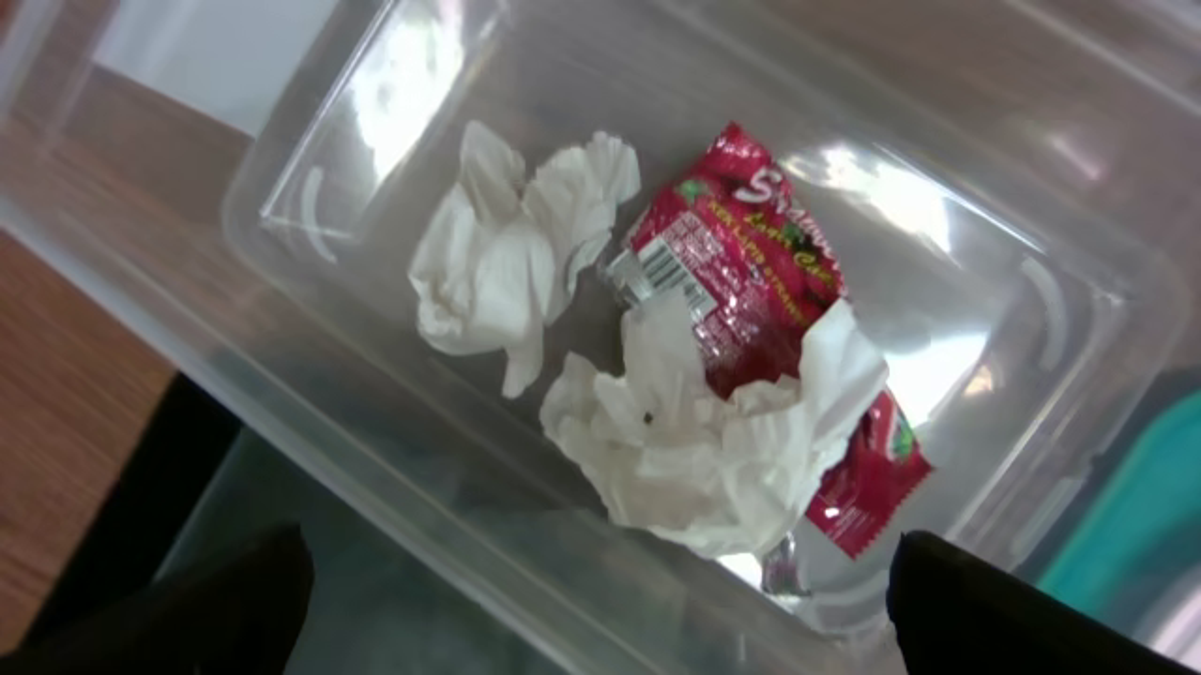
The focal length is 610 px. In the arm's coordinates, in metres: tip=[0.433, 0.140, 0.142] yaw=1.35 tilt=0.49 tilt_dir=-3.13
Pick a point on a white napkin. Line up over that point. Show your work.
White napkin: pixel (702, 465)
Going straight down, the gripper lands at: (634, 457)
Offset right in the image ≈ 0.021 m
Offset up in the image ≈ -0.001 m
Image right, in the arm's axes = (cos(yaw), sin(yaw)) = (cos(1.35), sin(1.35)) = (0.219, 0.976)
Image up, in the arm's axes = (-sin(yaw), cos(yaw)) = (-0.976, 0.219)
Move = offset right × image right + offset up × image up = 0.021 × (0.219, 0.976) + (-0.001) × (-0.976, 0.219) = (0.006, 0.020) m
New position = tip + move = (0.433, 0.140) + (0.006, 0.020) = (0.439, 0.160) m
Length of the move = √(0.006² + 0.020²) = 0.021 m
Lined up before the move (within 0.02 m)? 0.021 ≥ 0.02, so no
